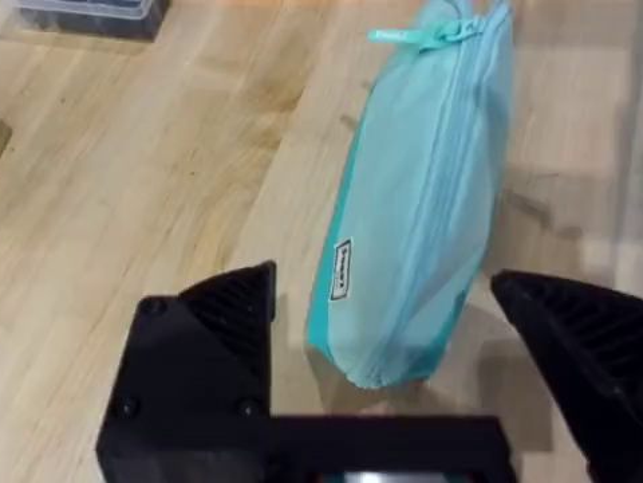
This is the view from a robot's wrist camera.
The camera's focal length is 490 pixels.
What depth does the camera see the spot at 93,306 at?
Answer: about 303 millimetres
Estimate the distance between the camera and the spot at 470,412.
Answer: about 279 millimetres
Camera-wise, the spot at 496,54 or the spot at 556,93, which is closer?
Answer: the spot at 496,54
Please compare the spot at 535,87 and the spot at 4,442 and say which is nearer to the camera.
Answer: the spot at 4,442
